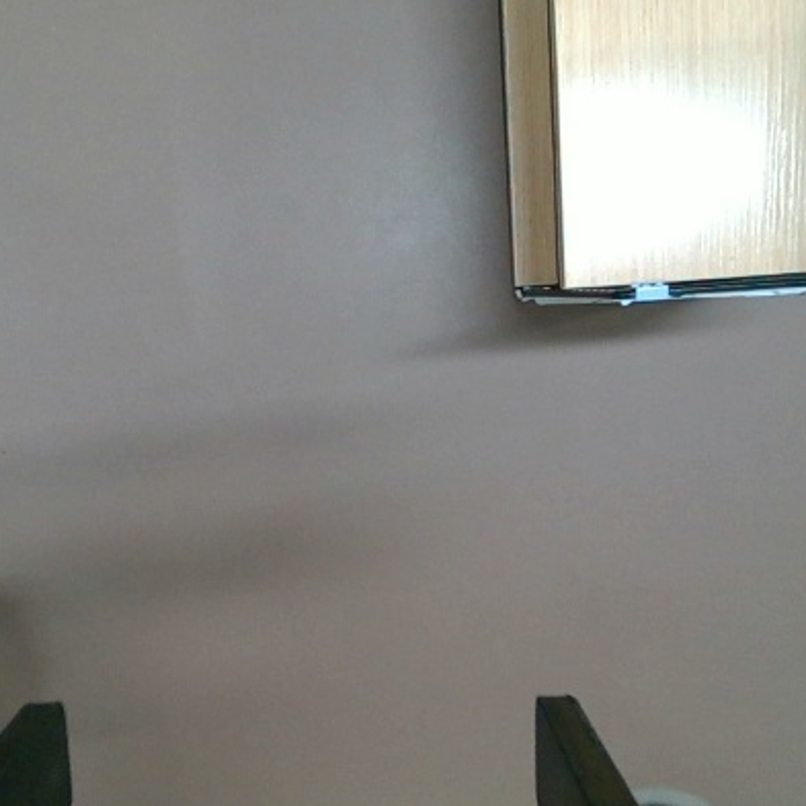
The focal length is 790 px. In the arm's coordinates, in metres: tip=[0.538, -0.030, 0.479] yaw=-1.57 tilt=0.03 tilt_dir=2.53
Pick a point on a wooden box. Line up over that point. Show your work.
Wooden box: pixel (700, 111)
Where the gripper would land: (362, 393)
Gap right in the image ≈ 0.199 m
Gap up in the image ≈ 0.177 m
Image right, in the arm's axes = (cos(yaw), sin(yaw)) = (cos(-1.57), sin(-1.57)) = (0.001, -1.000)
Image up, in the arm's axes = (-sin(yaw), cos(yaw)) = (1.000, 0.001)
Move = gap right · image right + gap up · image up = 0.199 · (0.001, -1.000) + 0.177 · (1.000, 0.001) = (0.177, -0.199) m
New position = tip + move = (0.538, -0.030) + (0.177, -0.199) = (0.715, -0.229) m
Distance to move = √(0.177² + (-0.199)²) = 0.266 m
Lined up to begin with (within 0.02 m)? 0.266 ≥ 0.02, so no
